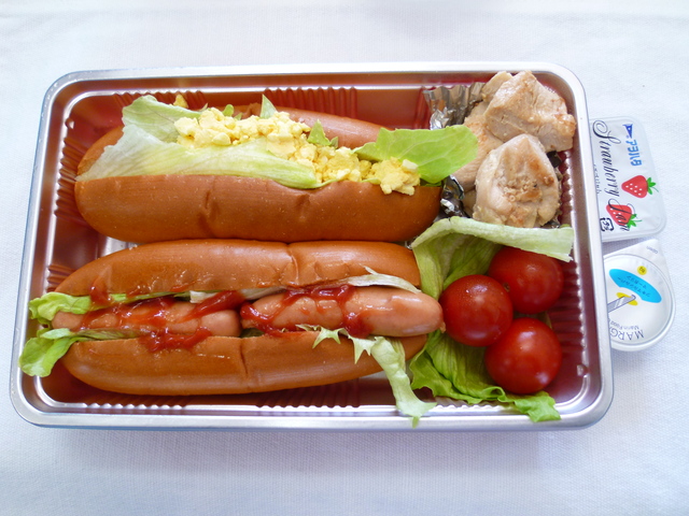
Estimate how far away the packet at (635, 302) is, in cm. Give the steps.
Edges: (636, 244), (645, 348)
Physical size: about 4.8 cm
Apparent size = sqrt((645 - 636)^2 + (348 - 244)^2) = 104 px
Focal length: about 480 px
Depth = focal length * physical size / apparent size = 480 * 4.8 / 104 = 22.2 cm
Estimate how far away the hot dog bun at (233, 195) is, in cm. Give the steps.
Edges: (75, 188), (439, 188)
Physical size: about 16.1 cm
Apparent size = 439 - 75 = 364 px
Depth = focal length * physical size / apparent size = 480 * 16.1 / 364 = 21.2 cm
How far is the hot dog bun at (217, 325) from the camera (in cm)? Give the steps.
Edges: (54, 315), (441, 315)
Physical size: about 16.2 cm
Apparent size = 441 - 54 = 387 px
Depth = focal length * physical size / apparent size = 480 * 16.2 / 387 = 20.1 cm
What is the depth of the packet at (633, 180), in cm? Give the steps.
Edges: (619, 117), (634, 239)
Physical size: about 5.8 cm
Apparent size = sqrt((634 - 619)^2 + (239 - 117)^2) = 123 px
Depth = focal length * physical size / apparent size = 480 * 5.8 / 123 = 22.6 cm
